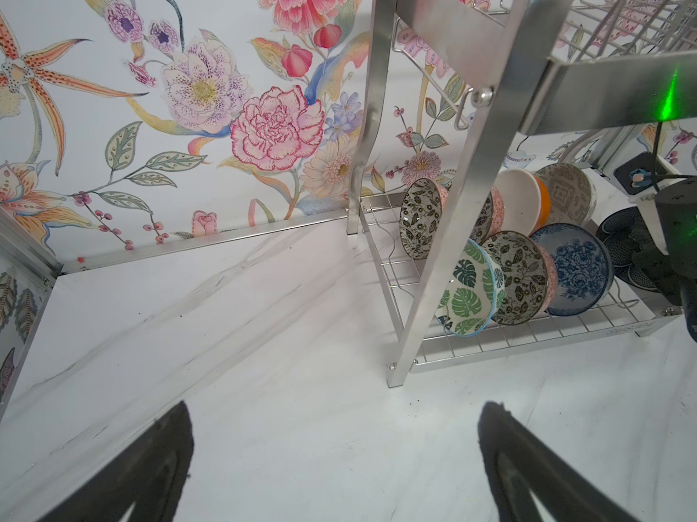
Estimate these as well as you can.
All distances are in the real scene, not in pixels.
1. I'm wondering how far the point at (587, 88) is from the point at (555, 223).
~32.8 centimeters
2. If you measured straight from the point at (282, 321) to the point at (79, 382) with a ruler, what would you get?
Approximately 27.3 centimeters.
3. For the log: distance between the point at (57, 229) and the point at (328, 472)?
~55.1 centimeters
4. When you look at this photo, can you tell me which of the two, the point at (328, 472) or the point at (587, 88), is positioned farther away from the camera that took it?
The point at (328, 472) is more distant.
